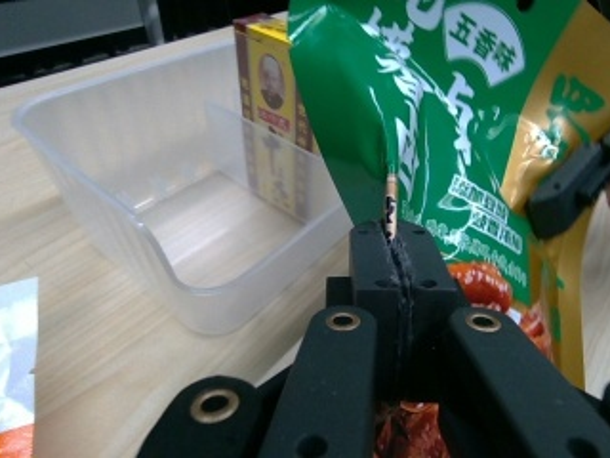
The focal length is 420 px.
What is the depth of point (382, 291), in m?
0.08
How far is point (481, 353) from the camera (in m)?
0.06
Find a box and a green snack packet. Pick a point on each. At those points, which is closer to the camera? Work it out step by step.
Box: at (138, 134), depth: about 26.9 cm
Green snack packet: at (456, 90), depth: about 15.5 cm
Depths: 15.5 < 26.9
Answer: green snack packet
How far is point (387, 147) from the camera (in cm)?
11.4
